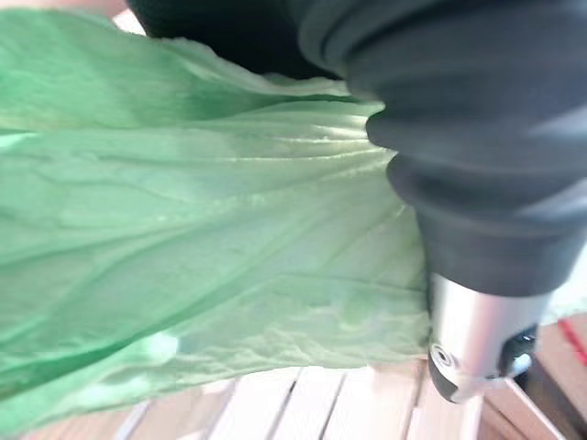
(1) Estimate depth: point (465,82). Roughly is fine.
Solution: 5 cm.
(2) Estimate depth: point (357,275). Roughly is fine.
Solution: 9 cm.
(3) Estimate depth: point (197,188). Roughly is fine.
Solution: 8 cm.
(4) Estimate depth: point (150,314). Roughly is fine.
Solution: 8 cm.
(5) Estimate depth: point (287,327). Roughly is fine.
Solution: 8 cm.
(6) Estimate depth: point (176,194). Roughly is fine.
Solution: 8 cm.
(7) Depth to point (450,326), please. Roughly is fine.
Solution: 9 cm.
